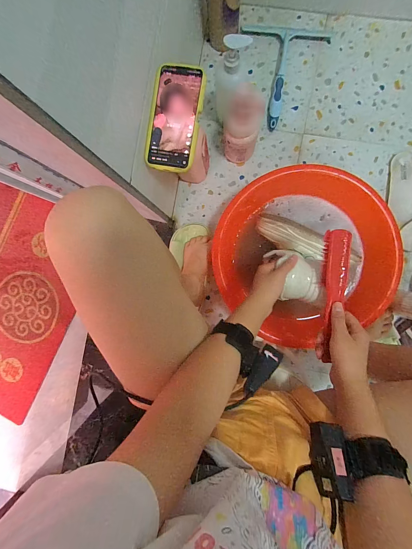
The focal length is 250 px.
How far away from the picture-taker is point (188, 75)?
0.413 metres

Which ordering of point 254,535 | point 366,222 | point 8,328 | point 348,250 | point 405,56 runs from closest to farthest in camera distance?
point 254,535
point 348,250
point 366,222
point 405,56
point 8,328

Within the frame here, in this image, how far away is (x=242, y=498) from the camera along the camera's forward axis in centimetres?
19.7

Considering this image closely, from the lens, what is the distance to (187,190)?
2.189 ft

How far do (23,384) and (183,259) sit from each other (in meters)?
0.625

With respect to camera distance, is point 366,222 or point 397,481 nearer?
point 397,481

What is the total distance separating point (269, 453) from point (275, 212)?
49.0cm

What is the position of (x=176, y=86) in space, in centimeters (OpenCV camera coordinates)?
(-4.8, -31.1, 41.4)

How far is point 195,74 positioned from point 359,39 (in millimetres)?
521

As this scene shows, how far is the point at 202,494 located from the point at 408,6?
103.4cm

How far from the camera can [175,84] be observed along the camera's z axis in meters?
0.413

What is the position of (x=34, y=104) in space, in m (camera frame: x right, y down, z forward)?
(-0.141, -0.140, 0.206)

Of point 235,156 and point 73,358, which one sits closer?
point 235,156

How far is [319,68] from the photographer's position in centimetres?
63.5

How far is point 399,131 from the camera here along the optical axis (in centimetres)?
61.9

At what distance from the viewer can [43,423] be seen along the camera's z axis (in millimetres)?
764

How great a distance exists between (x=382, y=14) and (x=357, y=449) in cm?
93.4

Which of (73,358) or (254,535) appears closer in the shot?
(254,535)

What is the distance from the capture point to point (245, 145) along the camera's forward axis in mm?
583

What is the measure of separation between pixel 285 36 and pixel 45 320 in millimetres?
988

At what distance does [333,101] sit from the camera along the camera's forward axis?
630mm

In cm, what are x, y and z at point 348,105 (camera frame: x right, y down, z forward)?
(35.6, -42.4, 62.7)

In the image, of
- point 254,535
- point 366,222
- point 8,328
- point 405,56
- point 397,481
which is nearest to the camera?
point 254,535
